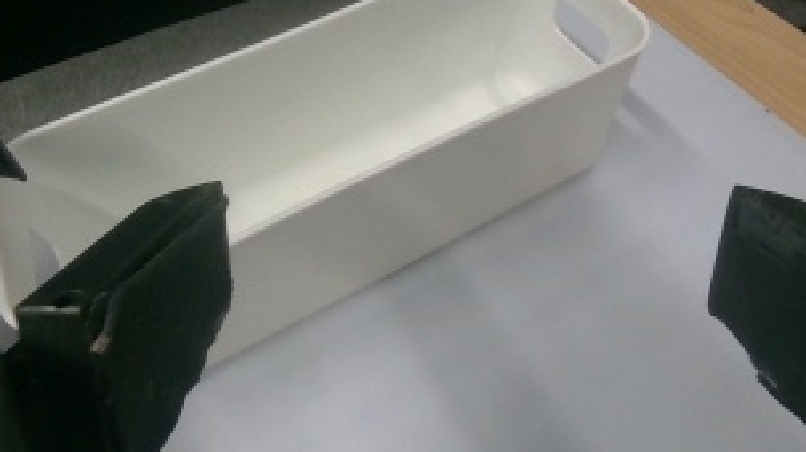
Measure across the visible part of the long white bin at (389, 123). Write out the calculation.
True size ~ 12.2 cm
Edge pixels: (272, 38), (369, 280)
Apparent size = sqrt((369 - 272)**2 + (280 - 38)**2) = 261 px
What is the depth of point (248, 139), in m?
0.299
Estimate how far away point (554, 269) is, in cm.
29.4
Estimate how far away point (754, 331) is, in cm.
7.9
